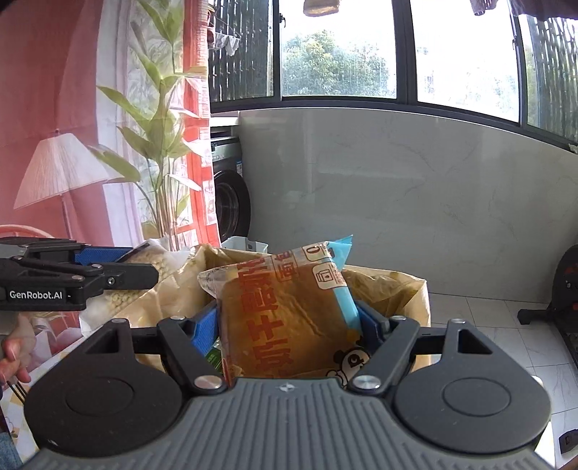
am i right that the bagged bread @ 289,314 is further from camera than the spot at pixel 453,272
No.
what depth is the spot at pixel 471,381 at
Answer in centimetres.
4.8 cm.
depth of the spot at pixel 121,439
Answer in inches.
1.3 in.
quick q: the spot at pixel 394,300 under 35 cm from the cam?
Yes.
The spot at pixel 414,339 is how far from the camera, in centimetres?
7.7 cm.
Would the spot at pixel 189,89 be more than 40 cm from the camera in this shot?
Yes.
